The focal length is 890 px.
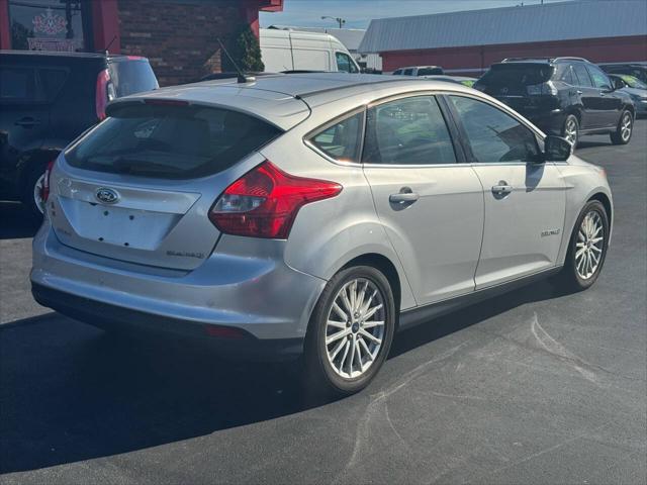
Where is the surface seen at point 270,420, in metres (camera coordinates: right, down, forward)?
(-0.27, 0.90, 4.52)

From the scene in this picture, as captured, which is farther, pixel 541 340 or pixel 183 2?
pixel 183 2

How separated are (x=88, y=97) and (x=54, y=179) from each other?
15.4 feet

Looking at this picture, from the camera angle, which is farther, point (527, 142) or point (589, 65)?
point (589, 65)

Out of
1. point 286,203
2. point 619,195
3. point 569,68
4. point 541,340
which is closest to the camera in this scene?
point 286,203

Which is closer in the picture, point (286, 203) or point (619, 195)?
point (286, 203)

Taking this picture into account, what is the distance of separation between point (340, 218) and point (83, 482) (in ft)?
5.76

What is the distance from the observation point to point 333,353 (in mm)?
4688

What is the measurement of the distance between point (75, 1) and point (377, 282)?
47.7 ft

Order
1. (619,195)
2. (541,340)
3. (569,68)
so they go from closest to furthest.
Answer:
(541,340)
(619,195)
(569,68)

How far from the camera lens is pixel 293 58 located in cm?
2248

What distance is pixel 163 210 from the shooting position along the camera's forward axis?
14.3 ft

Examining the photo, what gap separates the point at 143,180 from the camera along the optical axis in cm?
447

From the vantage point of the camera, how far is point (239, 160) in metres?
4.36

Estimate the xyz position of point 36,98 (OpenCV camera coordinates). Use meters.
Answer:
(-2.98, -1.50, 9.27)

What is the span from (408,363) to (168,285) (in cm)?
173

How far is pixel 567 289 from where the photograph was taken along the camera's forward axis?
22.6 feet

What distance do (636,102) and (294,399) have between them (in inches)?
951

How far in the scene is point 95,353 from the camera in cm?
546

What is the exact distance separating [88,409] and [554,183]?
3571 millimetres

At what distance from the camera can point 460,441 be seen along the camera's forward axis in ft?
14.1

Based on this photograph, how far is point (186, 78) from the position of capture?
18891 mm

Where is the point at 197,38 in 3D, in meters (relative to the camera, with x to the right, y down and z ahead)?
(-2.68, -4.33, 18.98)
